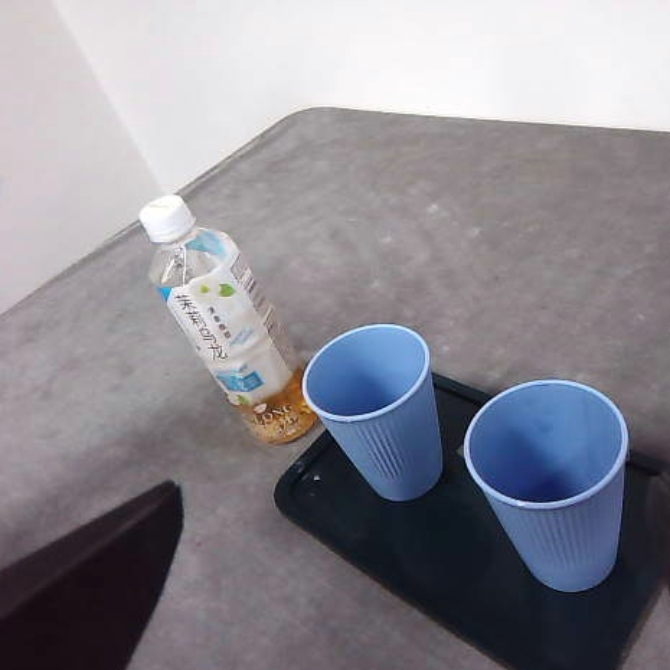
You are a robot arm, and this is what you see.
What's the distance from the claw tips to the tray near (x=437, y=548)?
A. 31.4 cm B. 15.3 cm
A
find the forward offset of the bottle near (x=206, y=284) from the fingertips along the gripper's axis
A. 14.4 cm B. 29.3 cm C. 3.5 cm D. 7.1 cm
B
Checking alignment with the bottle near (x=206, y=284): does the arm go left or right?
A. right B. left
B
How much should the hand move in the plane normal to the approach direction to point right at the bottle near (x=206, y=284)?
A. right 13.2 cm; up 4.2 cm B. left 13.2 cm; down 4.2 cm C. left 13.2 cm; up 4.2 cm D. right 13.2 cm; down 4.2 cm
B
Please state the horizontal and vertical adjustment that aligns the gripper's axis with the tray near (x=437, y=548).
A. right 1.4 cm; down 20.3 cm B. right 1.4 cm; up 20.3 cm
A
